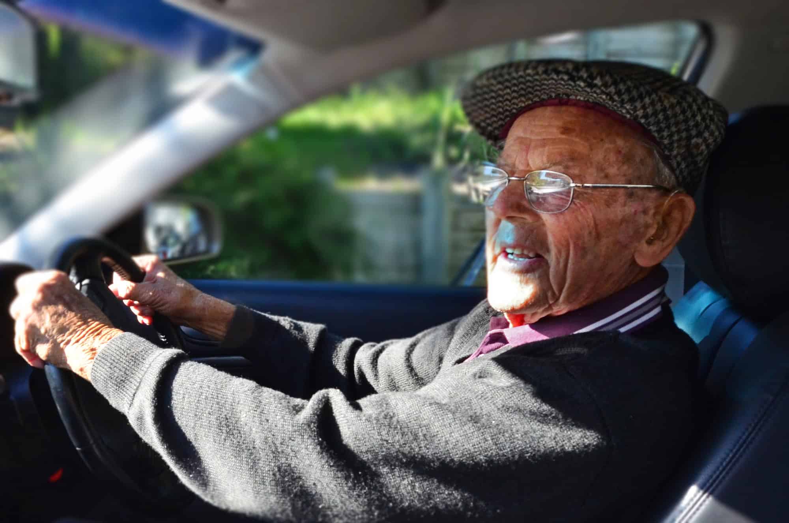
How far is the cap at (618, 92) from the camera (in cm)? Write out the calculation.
Edges: (467, 83), (720, 143)
True span ≈ 28.6 cm
Apparent span = √((720 − 467)² + (143 − 83)²) = 260 px
Focal length ≈ 480 px
Distance from the camera = focal length × true span ÷ apparent span = 480 × 28.6 ÷ 260 = 52.8 cm
